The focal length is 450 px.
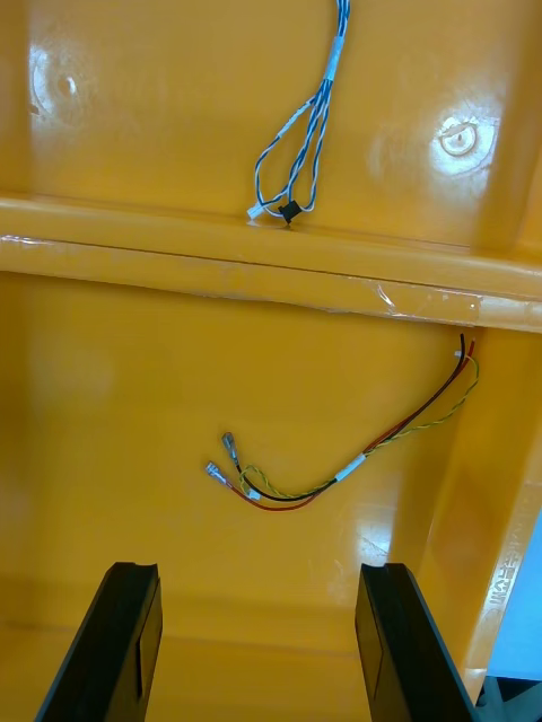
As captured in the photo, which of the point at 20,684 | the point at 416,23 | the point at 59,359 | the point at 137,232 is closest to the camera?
the point at 137,232

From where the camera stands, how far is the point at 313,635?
33.4 cm

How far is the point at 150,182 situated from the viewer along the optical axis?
24.4cm

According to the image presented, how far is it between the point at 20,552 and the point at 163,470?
123 millimetres

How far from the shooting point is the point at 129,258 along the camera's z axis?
0.193 metres

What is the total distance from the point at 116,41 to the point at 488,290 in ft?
0.726

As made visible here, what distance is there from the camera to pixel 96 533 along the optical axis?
307mm

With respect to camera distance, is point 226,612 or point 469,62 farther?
point 226,612

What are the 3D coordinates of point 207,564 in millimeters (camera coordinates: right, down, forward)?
(-39, 145, 315)

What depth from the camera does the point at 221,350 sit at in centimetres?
27.2

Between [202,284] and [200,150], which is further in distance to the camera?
[200,150]

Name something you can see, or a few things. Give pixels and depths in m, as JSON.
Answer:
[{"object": "bin wall", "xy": [271, 254], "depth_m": 0.193}]

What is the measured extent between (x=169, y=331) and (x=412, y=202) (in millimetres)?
158

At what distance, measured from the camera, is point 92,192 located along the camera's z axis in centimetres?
24.6

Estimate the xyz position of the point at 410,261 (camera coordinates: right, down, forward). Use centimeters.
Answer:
(6.5, -4.3, 19.4)

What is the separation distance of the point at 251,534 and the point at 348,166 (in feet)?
0.796

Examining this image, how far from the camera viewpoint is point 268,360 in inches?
10.79

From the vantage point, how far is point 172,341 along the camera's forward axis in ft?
0.886
